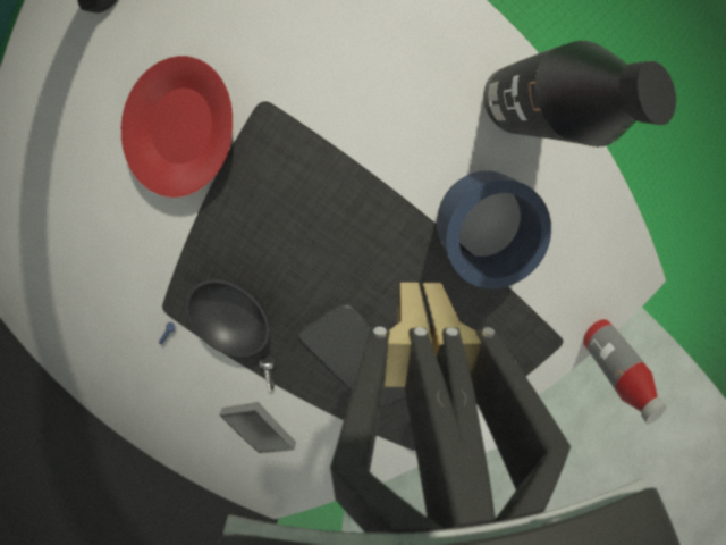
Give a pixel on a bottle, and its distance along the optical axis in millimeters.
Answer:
(579, 94), 116 millimeters

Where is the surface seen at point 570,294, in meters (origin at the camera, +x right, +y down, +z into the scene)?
(0.247, 0.026, 0.319)

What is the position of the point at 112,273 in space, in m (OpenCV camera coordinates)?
(-0.345, 0.001, 0.339)

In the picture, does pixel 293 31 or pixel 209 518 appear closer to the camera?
pixel 293 31

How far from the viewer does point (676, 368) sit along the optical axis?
0.373 meters

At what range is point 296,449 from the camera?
18.83 inches

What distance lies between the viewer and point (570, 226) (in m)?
0.283

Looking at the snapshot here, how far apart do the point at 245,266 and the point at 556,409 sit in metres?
0.698

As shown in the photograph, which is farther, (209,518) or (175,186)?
(209,518)

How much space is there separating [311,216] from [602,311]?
0.380 m

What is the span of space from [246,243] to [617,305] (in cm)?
46.7

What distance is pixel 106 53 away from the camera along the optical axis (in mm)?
211

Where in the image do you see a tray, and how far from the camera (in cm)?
(258, 427), 45.2 cm

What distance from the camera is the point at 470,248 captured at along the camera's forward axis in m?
0.301

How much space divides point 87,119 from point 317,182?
31.1cm

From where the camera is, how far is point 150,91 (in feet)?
0.746

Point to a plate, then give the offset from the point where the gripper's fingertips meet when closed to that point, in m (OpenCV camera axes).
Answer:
(177, 126), offset (-0.213, -0.160, 0.093)

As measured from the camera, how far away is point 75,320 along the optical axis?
1.283 ft

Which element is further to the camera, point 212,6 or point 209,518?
point 209,518

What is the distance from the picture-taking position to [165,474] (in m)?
0.581

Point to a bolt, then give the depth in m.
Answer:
(267, 365), 0.361 m
